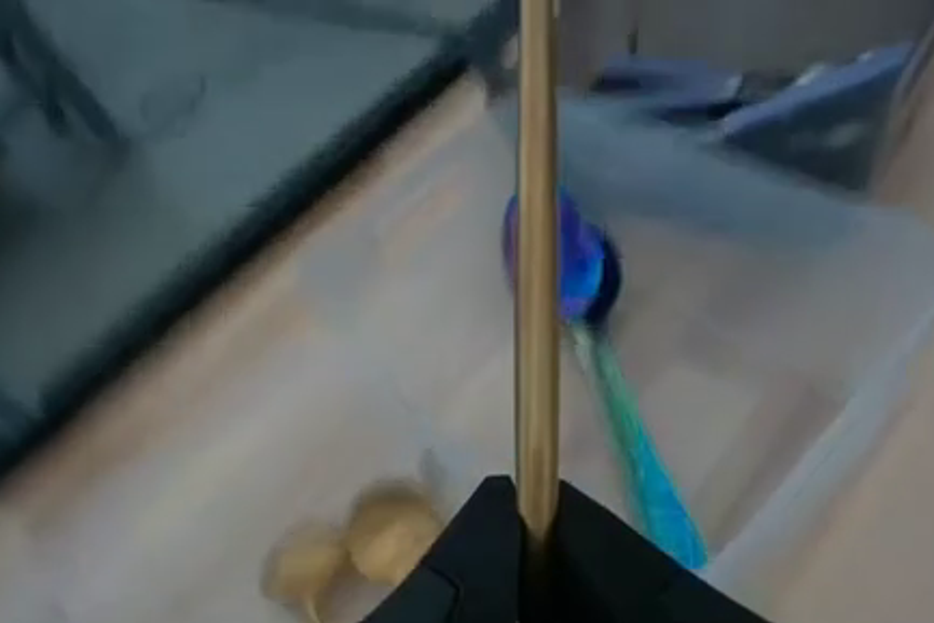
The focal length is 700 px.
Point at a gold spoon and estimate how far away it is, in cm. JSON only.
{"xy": [395, 520], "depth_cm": 27.8}
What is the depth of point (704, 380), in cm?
29.7
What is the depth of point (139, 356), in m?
0.402
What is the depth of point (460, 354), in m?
0.343
